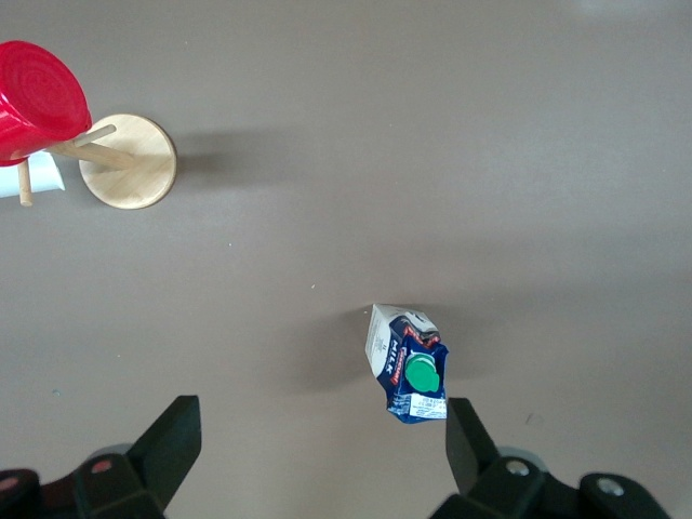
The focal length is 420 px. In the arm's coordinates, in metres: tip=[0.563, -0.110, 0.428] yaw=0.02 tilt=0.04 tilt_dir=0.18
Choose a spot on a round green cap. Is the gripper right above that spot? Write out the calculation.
Round green cap: pixel (422, 375)
Where the gripper would land: (329, 283)
Offset right in the picture ≈ 0.089 m
Offset up in the picture ≈ -0.068 m
Picture right, in the arm's axes = (cos(yaw), sin(yaw)) = (cos(0.02), sin(0.02)) = (1.000, 0.020)
Picture up, in the arm's axes = (-sin(yaw), cos(yaw)) = (-0.020, 1.000)
Move = offset right × picture right + offset up × picture up = 0.089 × (1.000, 0.020) + (-0.068) × (-0.020, 1.000) = (0.090, -0.066) m
Target = tip + move = (0.563, -0.110) + (0.090, -0.066) = (0.653, -0.176) m
Distance to move = √(0.090² + (-0.066)²) = 0.112 m
Lined up (within 0.02 m)? 0.112 ≥ 0.02, so no
